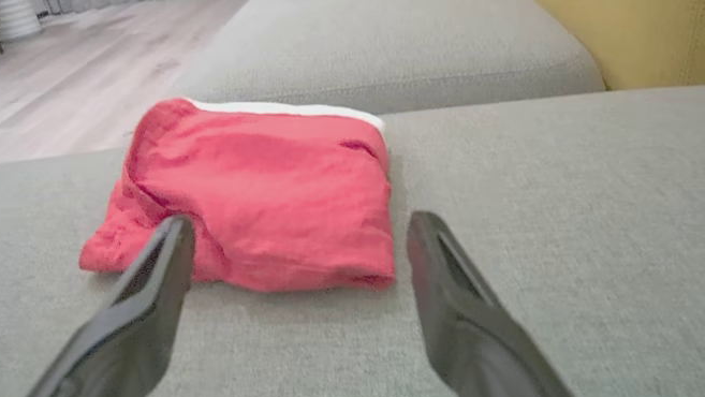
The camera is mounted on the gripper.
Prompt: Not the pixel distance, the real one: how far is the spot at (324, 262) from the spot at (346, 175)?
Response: Estimated: 5.6 cm.

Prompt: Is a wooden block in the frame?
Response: No

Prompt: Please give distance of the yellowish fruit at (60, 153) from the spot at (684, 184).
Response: No yellowish fruit in view, so I can't say.

